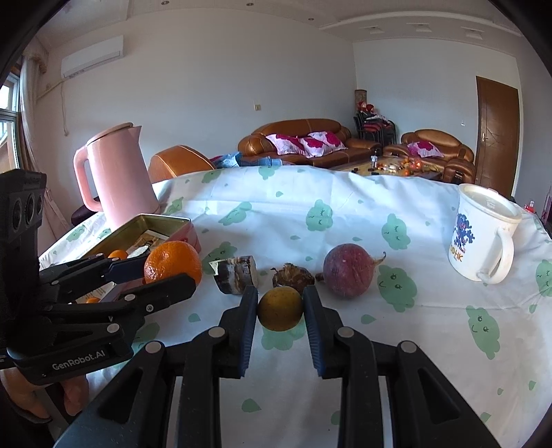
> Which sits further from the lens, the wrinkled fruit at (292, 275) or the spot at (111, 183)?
The spot at (111, 183)
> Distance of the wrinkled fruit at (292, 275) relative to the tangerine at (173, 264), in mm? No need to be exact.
112 mm
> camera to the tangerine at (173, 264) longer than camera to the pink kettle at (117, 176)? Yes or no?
No
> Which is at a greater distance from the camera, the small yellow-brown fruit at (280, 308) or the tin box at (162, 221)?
The tin box
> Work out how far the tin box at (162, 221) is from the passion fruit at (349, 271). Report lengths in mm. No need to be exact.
288 mm
